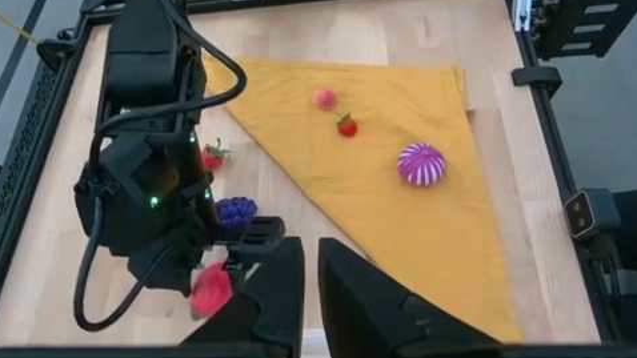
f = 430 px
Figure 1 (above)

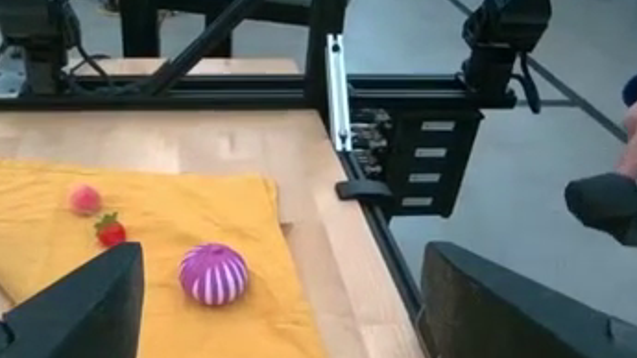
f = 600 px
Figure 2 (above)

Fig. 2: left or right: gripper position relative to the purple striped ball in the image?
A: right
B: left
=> A: right
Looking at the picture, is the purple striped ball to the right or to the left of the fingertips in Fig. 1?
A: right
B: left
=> A: right
